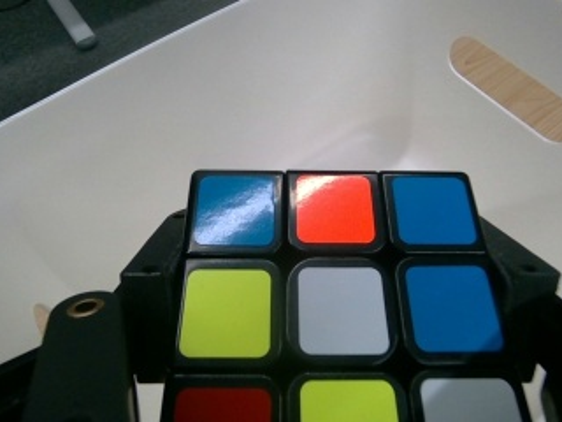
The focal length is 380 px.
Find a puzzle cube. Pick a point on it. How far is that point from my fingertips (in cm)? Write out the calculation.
Where the fingertips would meet: at (313, 236), depth ≈ 11.4 cm
Puzzle cube: at (339, 291), depth ≈ 7.4 cm
Ahead = object depth − fingertip depth = 7.4 − 11.4 = -4.0 cm
Right of the fingertips ≈ 0.2 cm
Down from the fingertips ≈ 0.8 cm
Total distance = √(ahead² + right² + down²) = √((-4.0)² + 0.2² + 0.8²) = 4.1 cm
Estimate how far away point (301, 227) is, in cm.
8.0
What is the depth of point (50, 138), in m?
0.15
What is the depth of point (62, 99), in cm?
14.7
